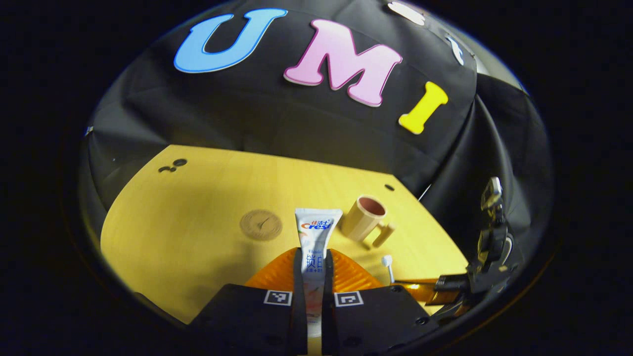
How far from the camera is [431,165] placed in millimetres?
765

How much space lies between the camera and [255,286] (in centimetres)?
6.8

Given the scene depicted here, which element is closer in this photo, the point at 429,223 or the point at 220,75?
the point at 220,75

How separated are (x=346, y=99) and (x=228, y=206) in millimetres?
496

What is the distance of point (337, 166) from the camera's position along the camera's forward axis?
0.684 meters

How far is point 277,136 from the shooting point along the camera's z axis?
531mm

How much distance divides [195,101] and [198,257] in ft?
1.644

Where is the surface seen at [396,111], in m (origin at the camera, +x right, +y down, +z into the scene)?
(0.318, -0.314, 0.512)

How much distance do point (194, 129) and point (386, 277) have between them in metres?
0.759

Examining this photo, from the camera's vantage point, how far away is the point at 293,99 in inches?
16.66

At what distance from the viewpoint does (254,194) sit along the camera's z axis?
393 millimetres

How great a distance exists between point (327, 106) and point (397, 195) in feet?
1.691

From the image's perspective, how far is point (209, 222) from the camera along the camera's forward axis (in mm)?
265

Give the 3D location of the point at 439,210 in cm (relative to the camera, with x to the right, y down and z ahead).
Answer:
(82.6, 21.9, 80.4)

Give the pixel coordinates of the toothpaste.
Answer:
[315,233]

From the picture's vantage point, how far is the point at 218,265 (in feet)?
0.644

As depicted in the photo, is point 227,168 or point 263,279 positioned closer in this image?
point 263,279

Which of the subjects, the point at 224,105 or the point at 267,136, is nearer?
the point at 224,105
